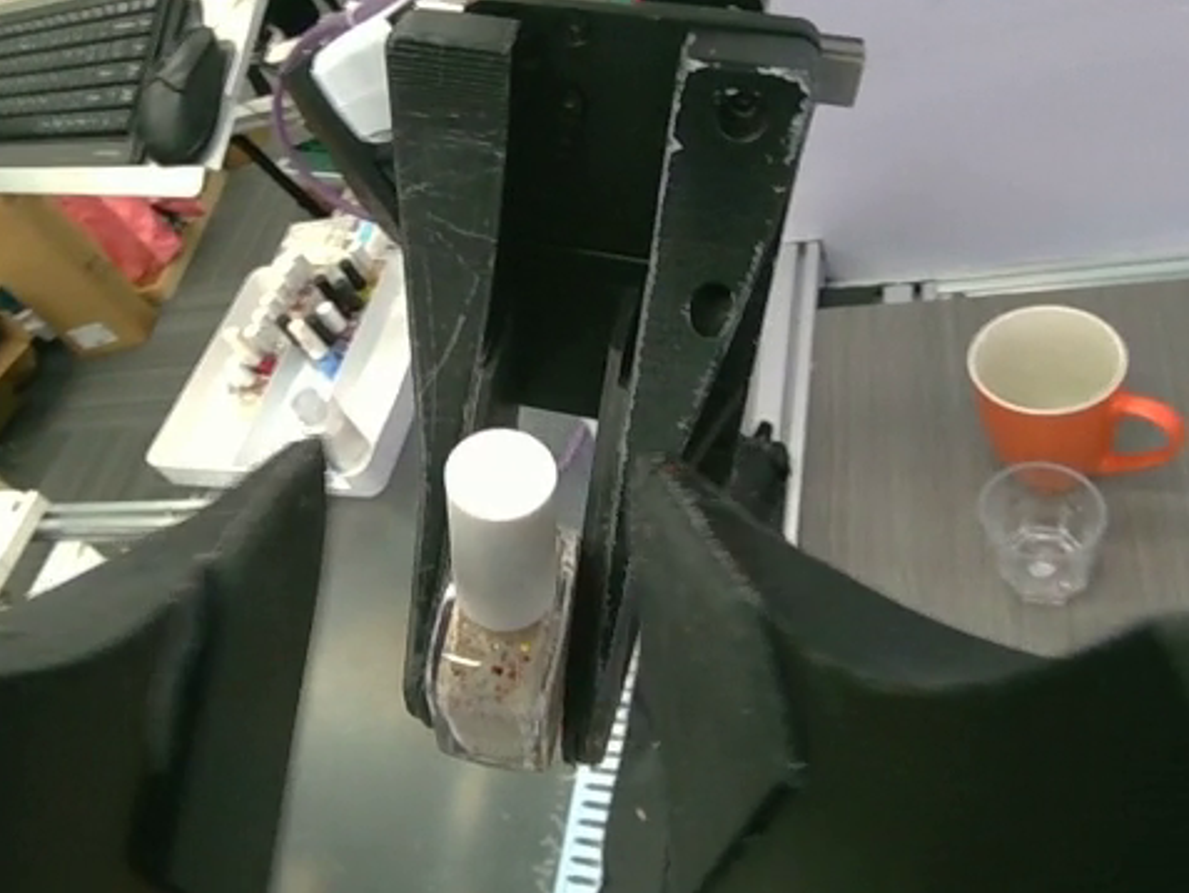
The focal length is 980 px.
Looking at this photo, what's the depth of the small bottle seen at column 499, row 642?
a: 0.153 m b: 0.277 m
a
Which of the orange mug and the white cap seen at column 499, row 477 is at the front, depth-wise?
a: the white cap b: the orange mug
a
width of the white cap seen at column 499, row 477?
a: 0.015 m b: 0.044 m c: 0.025 m d: 0.076 m
a
